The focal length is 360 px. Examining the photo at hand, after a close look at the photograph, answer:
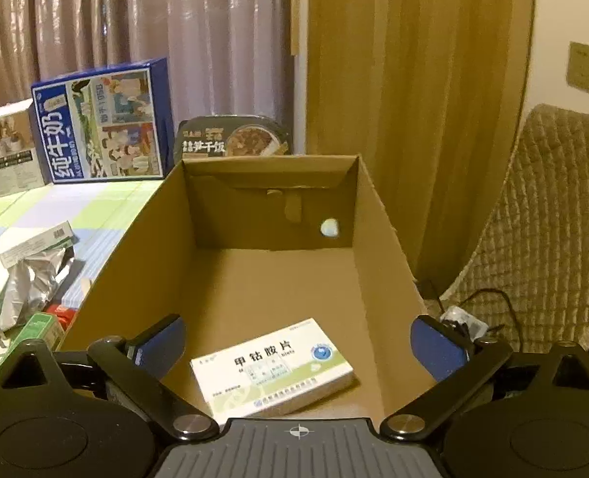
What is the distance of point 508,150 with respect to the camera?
29.72 inches

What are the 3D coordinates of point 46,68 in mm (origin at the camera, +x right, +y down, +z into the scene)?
(-1161, -789, 1279)

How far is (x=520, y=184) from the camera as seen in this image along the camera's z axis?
638 mm

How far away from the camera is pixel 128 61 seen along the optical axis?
4.332 feet

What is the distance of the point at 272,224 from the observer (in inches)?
17.86

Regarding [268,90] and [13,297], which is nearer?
[13,297]

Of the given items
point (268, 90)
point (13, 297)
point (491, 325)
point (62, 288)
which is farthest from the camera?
point (268, 90)

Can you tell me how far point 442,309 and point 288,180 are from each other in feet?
2.13

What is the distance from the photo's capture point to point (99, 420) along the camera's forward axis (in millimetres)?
53

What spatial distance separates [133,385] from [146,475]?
0.03m

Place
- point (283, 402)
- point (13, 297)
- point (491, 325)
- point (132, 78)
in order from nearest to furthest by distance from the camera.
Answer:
1. point (283, 402)
2. point (13, 297)
3. point (132, 78)
4. point (491, 325)

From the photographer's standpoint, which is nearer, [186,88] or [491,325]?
[491,325]

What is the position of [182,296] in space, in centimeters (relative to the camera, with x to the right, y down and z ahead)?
(-12.8, 6.6, 40.0)

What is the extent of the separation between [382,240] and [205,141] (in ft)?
1.32

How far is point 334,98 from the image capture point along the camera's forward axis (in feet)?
2.27

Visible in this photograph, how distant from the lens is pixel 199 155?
0.60 meters

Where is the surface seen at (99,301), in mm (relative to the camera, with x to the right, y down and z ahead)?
(-132, 43, 220)

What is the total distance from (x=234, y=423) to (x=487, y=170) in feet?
2.93

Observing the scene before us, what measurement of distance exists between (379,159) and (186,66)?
3.434 ft

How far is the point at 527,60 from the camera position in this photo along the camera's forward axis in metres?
0.63

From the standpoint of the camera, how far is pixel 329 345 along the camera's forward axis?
0.31 meters

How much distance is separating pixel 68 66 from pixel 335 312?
5.438ft
